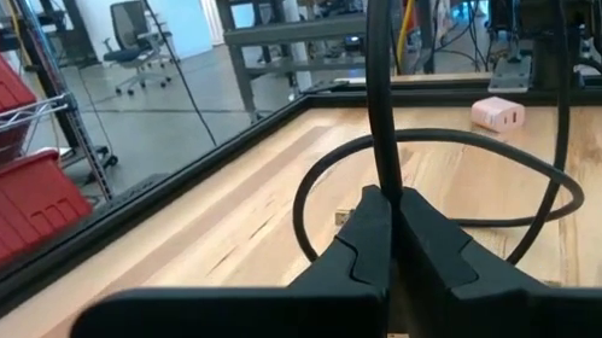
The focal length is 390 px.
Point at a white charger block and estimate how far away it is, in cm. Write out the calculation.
Location: (496, 114)
Edge pixels: (472, 106), (522, 123)
Size in pixels = sqrt((522 - 472)**2 + (123 - 106)**2) = 53 px
True size ~ 5.7 cm
Depth = focal length * true size / size in pixels = 390 * 5.7 / 53 = 41.9 cm
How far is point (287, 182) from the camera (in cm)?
37.9
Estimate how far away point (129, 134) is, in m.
3.15
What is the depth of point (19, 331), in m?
0.25
